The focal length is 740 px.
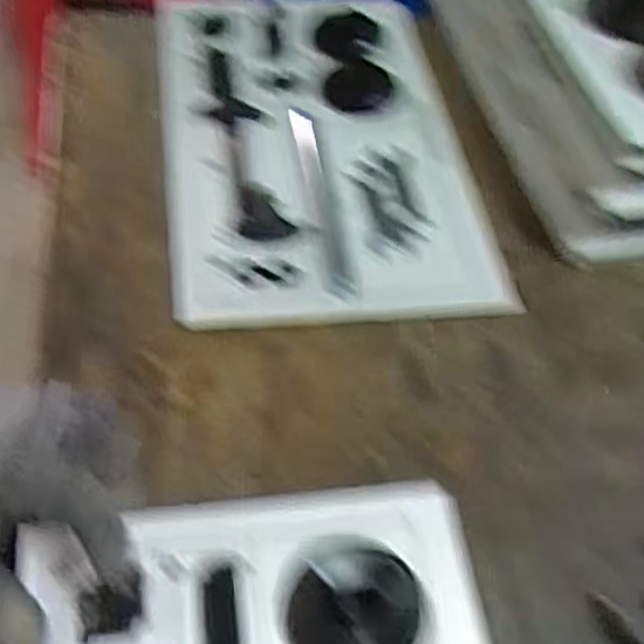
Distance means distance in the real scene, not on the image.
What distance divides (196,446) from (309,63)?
33.6cm

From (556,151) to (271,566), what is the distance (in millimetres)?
436

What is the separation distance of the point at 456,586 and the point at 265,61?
0.426 meters

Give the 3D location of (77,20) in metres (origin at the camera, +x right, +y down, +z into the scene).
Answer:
(-0.206, -0.254, 0.621)

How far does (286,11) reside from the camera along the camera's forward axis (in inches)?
24.28

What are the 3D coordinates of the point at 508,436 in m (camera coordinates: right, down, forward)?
(0.113, 0.069, 0.455)

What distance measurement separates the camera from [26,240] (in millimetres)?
1302

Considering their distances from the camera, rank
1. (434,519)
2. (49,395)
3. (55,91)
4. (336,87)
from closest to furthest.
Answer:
(49,395) → (434,519) → (55,91) → (336,87)

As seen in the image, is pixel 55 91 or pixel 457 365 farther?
pixel 55 91

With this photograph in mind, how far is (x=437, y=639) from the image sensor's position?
0.379 meters

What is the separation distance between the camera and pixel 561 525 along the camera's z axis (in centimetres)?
42.7

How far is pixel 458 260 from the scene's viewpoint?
1.658 ft

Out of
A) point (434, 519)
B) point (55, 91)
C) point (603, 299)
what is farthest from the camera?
point (55, 91)

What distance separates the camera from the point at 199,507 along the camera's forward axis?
39.7cm

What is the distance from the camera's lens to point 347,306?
1.619ft

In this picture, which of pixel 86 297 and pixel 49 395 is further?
pixel 86 297

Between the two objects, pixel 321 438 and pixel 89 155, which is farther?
pixel 89 155

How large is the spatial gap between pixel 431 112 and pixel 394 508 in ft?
1.099

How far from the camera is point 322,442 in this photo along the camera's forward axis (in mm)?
446

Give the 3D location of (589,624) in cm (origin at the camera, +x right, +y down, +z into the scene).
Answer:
(14.1, 15.9, 39.6)

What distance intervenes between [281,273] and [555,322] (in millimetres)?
187

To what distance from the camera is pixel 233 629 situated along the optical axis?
363 millimetres

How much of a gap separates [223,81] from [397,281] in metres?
0.232
